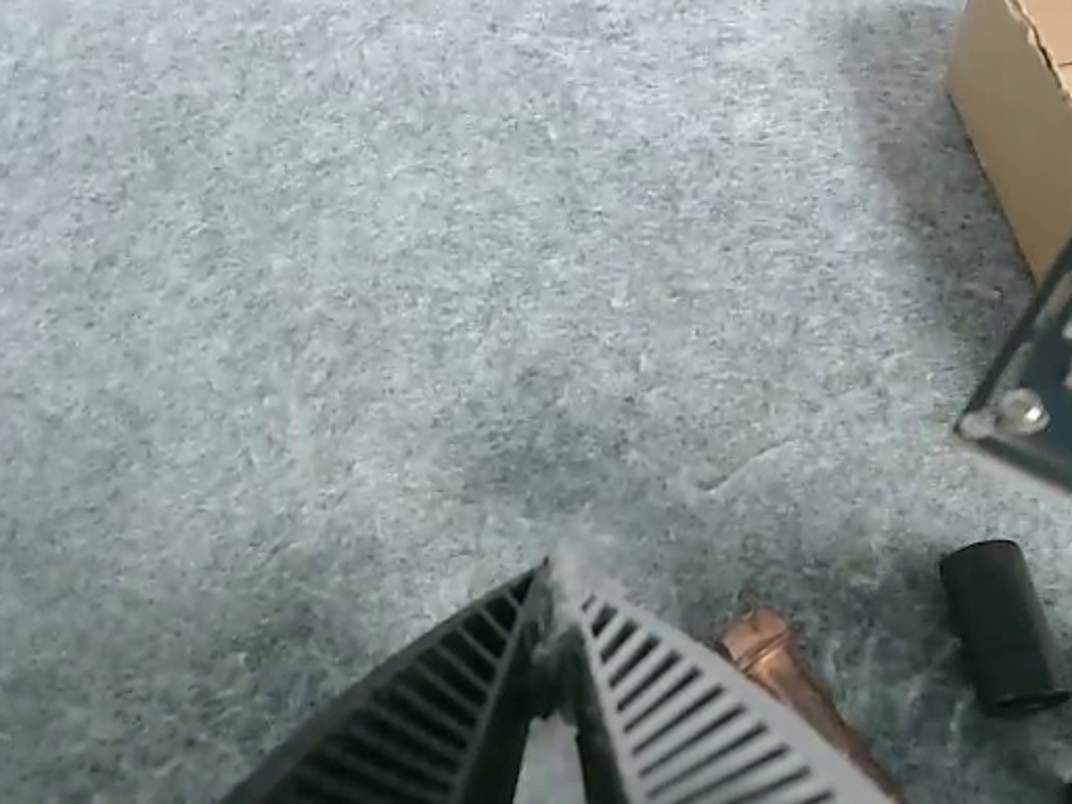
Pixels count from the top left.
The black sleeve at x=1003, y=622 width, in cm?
1.8 cm
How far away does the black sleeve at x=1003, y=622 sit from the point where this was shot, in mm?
199 mm
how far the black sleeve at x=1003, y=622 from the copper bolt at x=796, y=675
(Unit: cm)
4.5 cm
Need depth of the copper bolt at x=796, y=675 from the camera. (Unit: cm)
19.6 cm
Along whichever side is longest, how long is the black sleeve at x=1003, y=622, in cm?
3.6 cm
